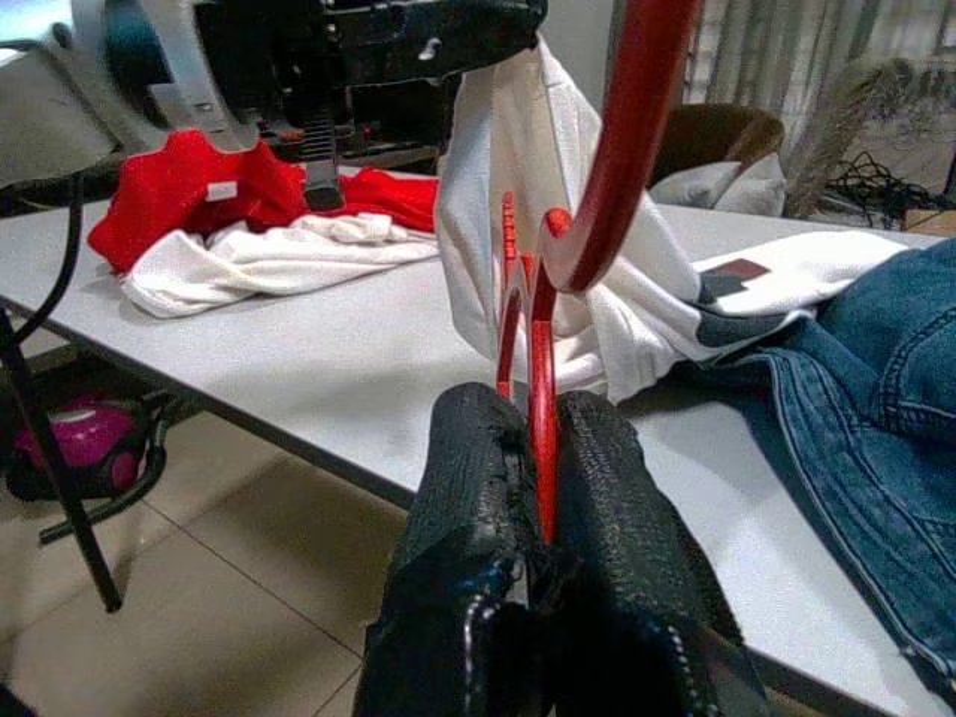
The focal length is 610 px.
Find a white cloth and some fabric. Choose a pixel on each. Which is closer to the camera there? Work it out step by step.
White cloth: pixel (187, 275), depth ≈ 54.1 cm
Fabric: pixel (861, 377), depth ≈ 30.0 cm
Comparison: 30.0 < 54.1
Closer to the camera: fabric
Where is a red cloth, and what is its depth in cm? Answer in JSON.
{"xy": [165, 185], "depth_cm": 57.0}
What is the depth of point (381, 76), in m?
0.201
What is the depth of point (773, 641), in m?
0.221
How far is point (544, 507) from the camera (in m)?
0.072
